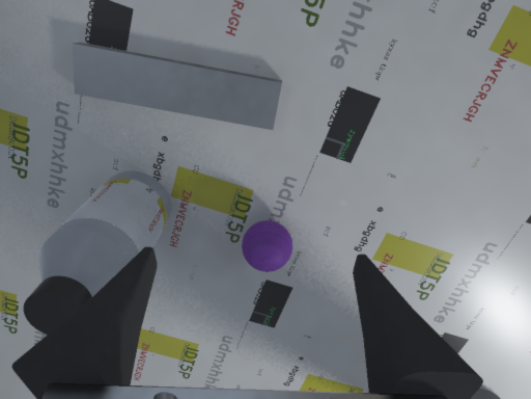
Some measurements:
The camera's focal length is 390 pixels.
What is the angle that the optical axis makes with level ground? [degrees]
64
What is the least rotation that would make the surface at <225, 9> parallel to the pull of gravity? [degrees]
90
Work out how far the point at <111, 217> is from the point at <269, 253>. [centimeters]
11.0
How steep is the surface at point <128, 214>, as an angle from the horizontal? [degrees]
90
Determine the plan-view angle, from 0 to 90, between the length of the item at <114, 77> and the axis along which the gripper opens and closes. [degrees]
8
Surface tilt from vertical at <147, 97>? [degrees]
90
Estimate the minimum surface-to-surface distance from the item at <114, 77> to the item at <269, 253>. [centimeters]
7.0
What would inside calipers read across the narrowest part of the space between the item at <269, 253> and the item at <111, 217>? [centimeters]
6.1
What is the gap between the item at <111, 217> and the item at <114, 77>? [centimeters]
5.4
